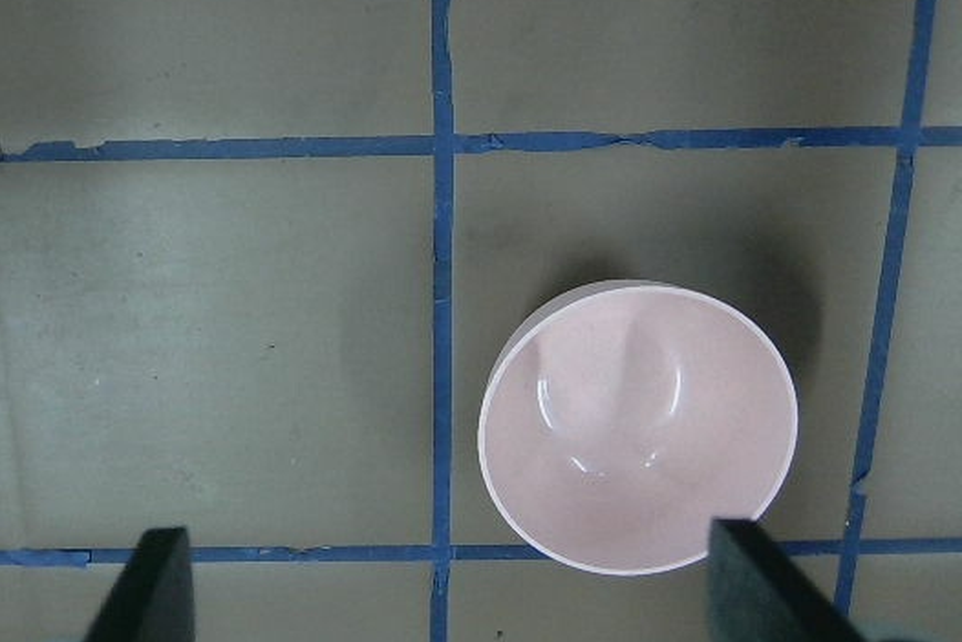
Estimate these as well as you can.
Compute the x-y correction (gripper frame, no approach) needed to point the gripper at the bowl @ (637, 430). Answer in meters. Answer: Right: 0.128 m; down: 0.077 m
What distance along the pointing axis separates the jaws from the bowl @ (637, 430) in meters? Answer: 0.299 m
